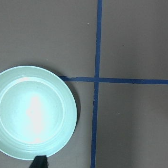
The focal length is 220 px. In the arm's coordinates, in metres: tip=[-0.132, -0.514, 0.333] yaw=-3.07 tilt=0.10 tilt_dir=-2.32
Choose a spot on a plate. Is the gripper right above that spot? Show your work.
Plate: at (28, 112)
Where the gripper would land: (95, 103)
Gap right in the picture ≈ -0.143 m
Gap up in the picture ≈ -0.014 m
Picture right, in the arm's axes = (cos(yaw), sin(yaw)) = (cos(-3.07), sin(-3.07)) = (-0.997, -0.072)
Picture up, in the arm's axes = (-sin(yaw), cos(yaw)) = (0.072, -0.997)
Move = gap right × picture right + gap up × picture up = -0.143 × (-0.997, -0.072) + (-0.014) × (0.072, -0.997) = (0.142, 0.024) m
Target = tip + move = (-0.132, -0.514) + (0.142, 0.024) = (0.010, -0.490) m
Distance to move = √(0.142² + 0.024²) = 0.144 m
Lined up (within 0.02 m)? 0.144 ≥ 0.02, so no
